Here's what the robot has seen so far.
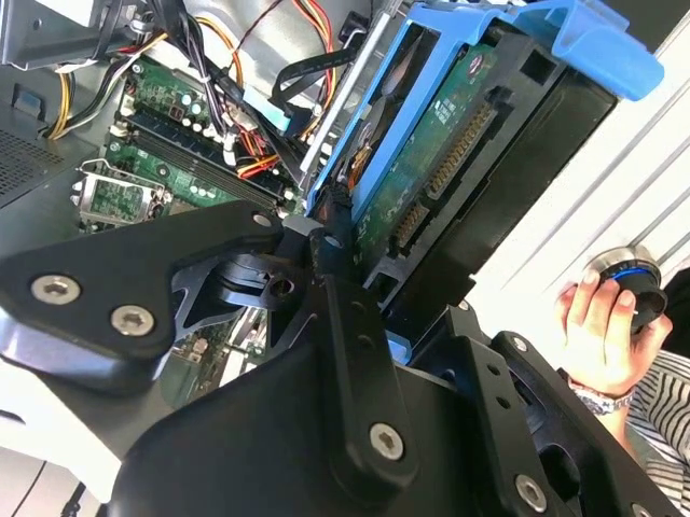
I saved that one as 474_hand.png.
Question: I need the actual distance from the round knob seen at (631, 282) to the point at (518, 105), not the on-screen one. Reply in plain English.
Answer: About 0.386 meters apart.

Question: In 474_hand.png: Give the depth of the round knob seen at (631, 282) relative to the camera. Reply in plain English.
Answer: That's 0.398 meters.

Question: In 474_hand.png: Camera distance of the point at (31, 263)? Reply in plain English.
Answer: The camera is 0.065 meters from the point at (31, 263).

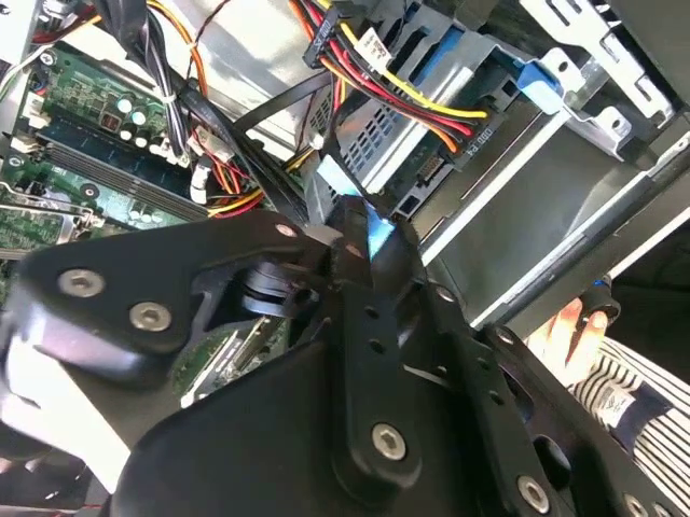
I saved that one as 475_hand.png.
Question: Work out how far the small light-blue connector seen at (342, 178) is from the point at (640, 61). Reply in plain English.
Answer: About 0.105 meters apart.

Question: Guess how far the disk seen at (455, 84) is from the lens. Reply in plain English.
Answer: Depth: 0.150 meters.

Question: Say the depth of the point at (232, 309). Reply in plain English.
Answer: Depth: 0.102 meters.

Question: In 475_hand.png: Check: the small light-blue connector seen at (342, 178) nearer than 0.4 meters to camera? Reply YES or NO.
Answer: YES

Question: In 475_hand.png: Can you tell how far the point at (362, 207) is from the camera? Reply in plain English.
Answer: The depth is 0.149 meters.

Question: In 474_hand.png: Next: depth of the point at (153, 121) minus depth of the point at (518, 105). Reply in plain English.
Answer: Approximately 0.242 meters.

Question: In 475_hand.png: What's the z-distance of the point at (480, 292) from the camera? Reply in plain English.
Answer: Somewhere near 0.232 meters.

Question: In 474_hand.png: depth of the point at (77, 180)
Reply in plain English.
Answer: Roughly 0.357 meters.

